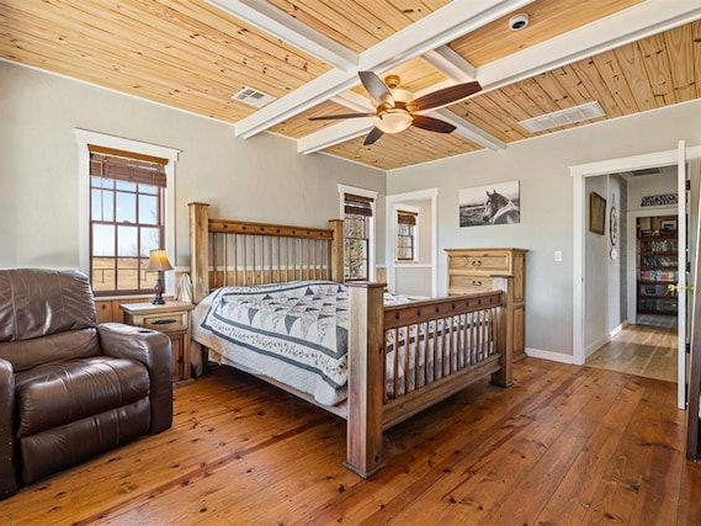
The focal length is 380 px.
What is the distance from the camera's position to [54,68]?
289 cm

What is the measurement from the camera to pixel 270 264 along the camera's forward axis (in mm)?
4404

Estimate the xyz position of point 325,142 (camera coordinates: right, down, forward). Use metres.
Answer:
(-0.29, -1.39, 4.35)

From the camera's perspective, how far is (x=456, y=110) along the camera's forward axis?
12.1ft

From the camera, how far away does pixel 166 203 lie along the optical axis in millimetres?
3638

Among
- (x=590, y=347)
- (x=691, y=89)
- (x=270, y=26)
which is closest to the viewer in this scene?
(x=270, y=26)

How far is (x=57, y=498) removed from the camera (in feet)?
5.67

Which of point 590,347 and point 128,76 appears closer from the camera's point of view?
point 128,76

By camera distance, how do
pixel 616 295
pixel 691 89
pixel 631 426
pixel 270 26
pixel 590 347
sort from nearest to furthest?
1. pixel 270 26
2. pixel 631 426
3. pixel 691 89
4. pixel 590 347
5. pixel 616 295

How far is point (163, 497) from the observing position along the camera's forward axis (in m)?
1.76

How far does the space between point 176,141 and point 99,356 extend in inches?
86.3

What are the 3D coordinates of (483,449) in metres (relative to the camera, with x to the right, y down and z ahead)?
(0.79, 1.11, 2.28)

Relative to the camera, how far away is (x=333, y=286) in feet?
14.3

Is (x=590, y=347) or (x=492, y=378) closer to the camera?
(x=492, y=378)

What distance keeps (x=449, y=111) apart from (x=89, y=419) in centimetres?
368

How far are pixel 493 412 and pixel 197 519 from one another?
2.10 meters

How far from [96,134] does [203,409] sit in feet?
8.16

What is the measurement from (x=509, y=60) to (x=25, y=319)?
3700 millimetres

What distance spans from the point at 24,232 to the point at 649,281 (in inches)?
389

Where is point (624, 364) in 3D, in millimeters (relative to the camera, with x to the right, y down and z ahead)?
(2950, 1095, 4215)

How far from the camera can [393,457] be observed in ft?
7.08

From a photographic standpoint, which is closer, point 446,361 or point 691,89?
point 446,361

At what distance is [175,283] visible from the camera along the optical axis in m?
3.71
